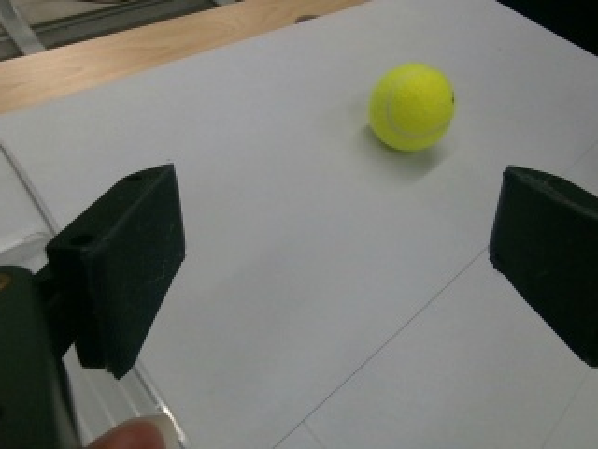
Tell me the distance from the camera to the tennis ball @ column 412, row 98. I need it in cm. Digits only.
29.1
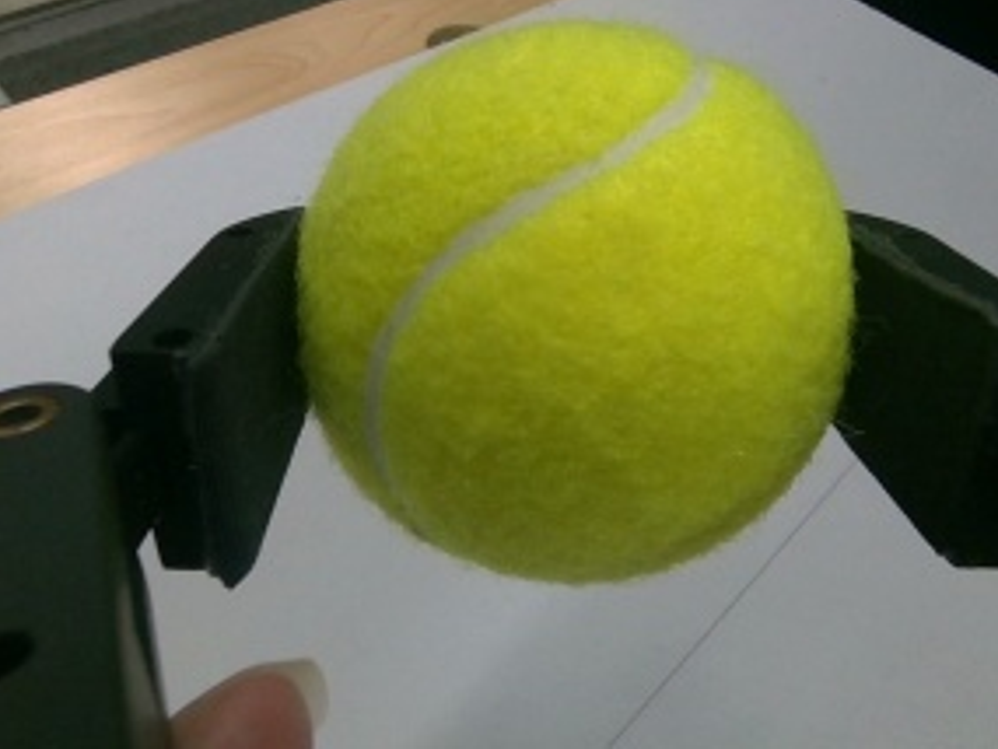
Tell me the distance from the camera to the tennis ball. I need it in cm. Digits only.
7.6
